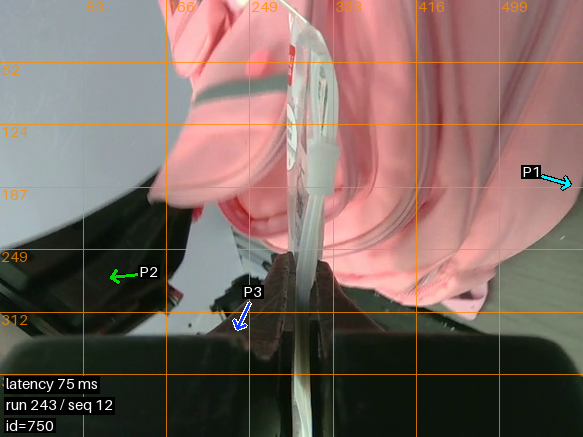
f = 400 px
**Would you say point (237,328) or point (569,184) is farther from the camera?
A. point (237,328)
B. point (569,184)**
B

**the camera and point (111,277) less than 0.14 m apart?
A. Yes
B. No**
B

